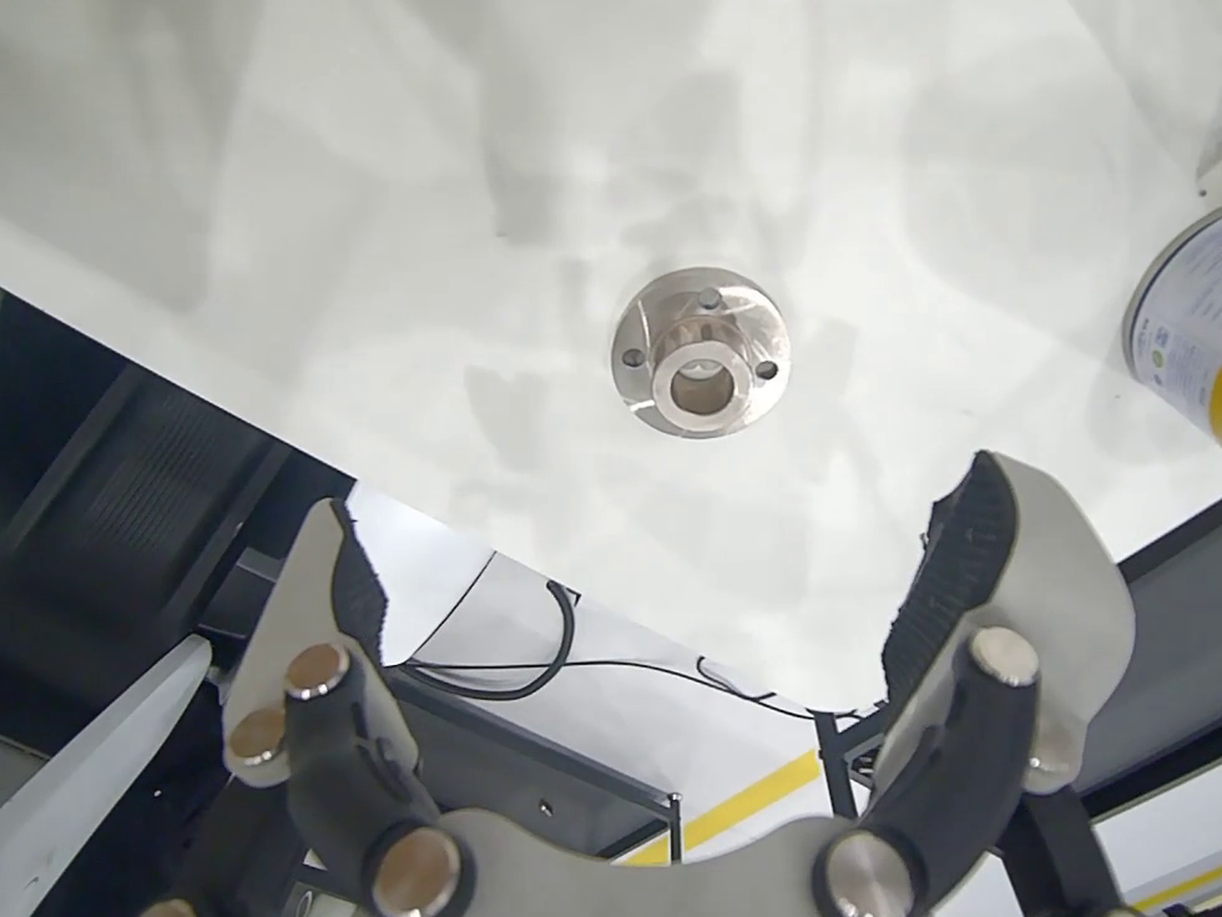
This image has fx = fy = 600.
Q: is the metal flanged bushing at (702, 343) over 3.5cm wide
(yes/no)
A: yes
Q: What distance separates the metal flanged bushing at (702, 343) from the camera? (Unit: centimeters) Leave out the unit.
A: 17.2
